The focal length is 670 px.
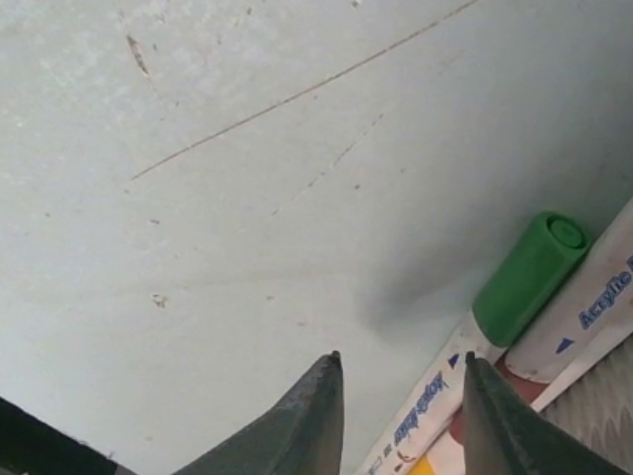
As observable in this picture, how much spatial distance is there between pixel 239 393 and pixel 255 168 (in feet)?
0.26

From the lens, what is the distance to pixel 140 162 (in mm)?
136

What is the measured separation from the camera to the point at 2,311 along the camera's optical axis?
17.3 cm

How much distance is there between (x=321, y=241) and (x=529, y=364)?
0.169 feet

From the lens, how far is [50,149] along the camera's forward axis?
0.14 m

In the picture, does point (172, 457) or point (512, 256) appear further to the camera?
point (172, 457)

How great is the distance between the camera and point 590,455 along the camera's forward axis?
84 mm

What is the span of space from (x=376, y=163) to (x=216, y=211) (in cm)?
3.5

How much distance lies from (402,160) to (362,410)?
0.284ft

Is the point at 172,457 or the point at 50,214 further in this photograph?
the point at 172,457

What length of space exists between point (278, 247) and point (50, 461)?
0.14m

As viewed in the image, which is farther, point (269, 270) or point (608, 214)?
point (269, 270)

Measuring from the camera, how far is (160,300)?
163mm

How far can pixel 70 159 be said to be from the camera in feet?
0.45

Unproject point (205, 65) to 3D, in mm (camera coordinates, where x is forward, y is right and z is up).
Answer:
(119, -18, 29)

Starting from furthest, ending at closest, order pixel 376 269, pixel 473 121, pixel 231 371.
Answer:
1. pixel 231 371
2. pixel 376 269
3. pixel 473 121

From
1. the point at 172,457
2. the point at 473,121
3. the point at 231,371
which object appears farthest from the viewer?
the point at 172,457

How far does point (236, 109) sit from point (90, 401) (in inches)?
4.40

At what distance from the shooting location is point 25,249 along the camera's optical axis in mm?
156

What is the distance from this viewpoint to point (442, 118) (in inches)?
4.71

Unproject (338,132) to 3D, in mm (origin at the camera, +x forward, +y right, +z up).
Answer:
(125, 5, 19)

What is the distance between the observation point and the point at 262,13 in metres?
0.11

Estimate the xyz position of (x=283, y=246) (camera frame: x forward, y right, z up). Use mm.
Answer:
(146, -7, -2)
